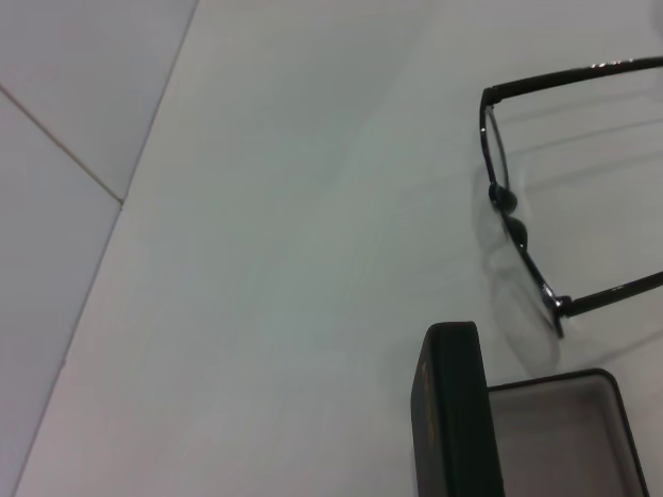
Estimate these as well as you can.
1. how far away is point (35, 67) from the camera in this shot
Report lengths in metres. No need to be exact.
Roughly 0.46 m from the viewpoint.
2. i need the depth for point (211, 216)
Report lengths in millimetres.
It's about 466 mm away.
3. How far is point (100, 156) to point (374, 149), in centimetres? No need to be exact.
About 22 cm, straight-line.
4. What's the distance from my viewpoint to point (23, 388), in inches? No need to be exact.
Somewhere near 16 in.
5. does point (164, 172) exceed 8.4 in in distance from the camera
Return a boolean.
True
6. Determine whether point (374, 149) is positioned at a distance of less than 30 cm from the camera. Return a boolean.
False
